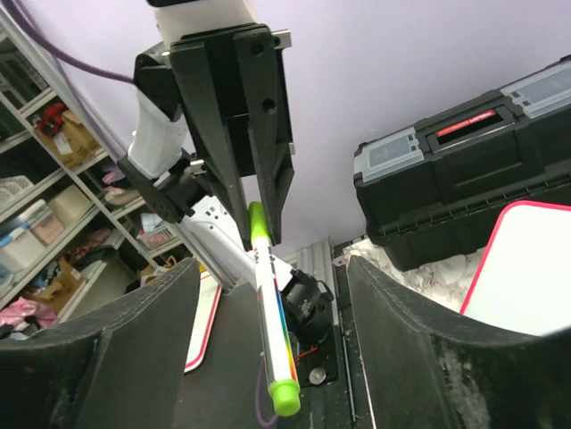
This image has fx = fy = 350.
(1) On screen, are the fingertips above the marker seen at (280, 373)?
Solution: Yes.
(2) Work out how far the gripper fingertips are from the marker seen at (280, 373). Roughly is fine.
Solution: I'd put it at 4 cm.
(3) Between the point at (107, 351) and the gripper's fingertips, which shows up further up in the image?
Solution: The gripper's fingertips are further up in the image.
